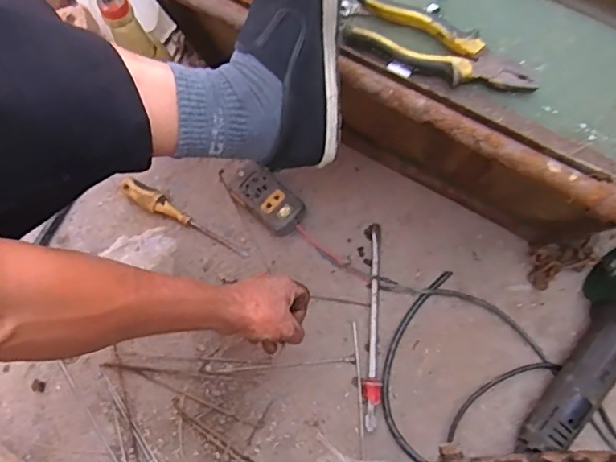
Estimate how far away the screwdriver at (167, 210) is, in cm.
77.9
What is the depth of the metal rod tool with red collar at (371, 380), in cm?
72.8
